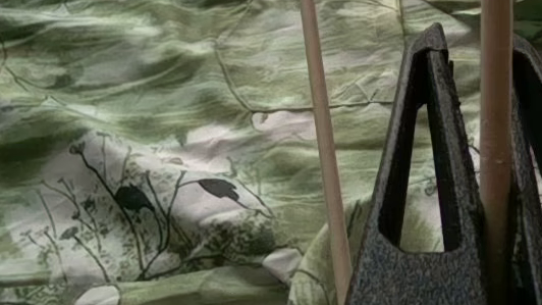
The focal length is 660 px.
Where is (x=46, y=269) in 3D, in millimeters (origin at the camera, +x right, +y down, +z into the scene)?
(-106, 55, 359)

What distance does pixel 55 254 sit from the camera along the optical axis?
0.365 meters

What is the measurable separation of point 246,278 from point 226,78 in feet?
0.440

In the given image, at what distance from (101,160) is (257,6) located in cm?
14.6

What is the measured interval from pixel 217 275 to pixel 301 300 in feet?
0.173

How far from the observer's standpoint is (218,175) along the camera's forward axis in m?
0.370

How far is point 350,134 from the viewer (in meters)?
0.373

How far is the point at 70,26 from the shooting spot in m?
0.453

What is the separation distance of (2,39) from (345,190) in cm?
25.4

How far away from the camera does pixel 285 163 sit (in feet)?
1.214

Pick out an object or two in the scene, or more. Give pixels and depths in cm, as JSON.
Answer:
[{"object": "shirt", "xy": [70, 61], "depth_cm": 44.7}]

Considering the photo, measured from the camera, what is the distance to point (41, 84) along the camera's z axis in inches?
17.44

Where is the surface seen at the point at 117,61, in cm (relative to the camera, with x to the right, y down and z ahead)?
(-9.4, -5.9, 43.9)

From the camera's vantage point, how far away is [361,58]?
40.3cm

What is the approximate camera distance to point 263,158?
0.377m
